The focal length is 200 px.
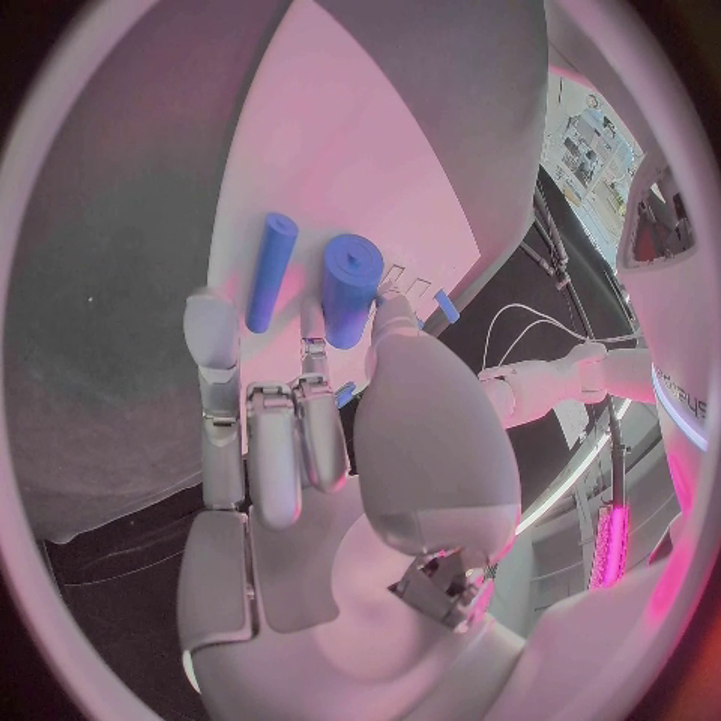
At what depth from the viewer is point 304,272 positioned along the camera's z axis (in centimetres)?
10.8

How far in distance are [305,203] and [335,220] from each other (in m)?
0.020

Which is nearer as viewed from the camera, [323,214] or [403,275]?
[323,214]

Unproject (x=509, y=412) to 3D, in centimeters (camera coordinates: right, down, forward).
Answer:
(32.1, 8.7, 33.9)

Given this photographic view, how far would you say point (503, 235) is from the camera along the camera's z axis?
306 mm

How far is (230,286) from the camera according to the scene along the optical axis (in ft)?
0.273

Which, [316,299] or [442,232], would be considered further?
[442,232]

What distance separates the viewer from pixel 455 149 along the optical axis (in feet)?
0.317

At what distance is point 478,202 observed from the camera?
0.532 feet

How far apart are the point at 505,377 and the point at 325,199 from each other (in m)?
0.449

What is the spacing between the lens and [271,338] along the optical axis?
0.435 ft

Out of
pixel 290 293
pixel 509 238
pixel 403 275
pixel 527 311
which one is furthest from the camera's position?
pixel 527 311

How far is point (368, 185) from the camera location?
88 mm

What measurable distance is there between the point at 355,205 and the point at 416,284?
0.301ft

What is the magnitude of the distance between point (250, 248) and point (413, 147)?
0.093 m

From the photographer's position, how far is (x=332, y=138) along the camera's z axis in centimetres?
6.1

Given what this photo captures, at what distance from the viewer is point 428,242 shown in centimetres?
16.3

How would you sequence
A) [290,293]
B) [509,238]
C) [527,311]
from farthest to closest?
[527,311] → [509,238] → [290,293]

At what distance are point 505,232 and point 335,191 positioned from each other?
0.395 metres

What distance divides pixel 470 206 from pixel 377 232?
124 millimetres

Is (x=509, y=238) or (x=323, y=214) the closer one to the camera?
(x=323, y=214)

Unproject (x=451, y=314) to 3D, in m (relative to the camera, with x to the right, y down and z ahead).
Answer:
(0.132, -0.049, 0.254)

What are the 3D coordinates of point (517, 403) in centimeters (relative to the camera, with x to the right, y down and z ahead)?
(34.1, 7.3, 33.8)
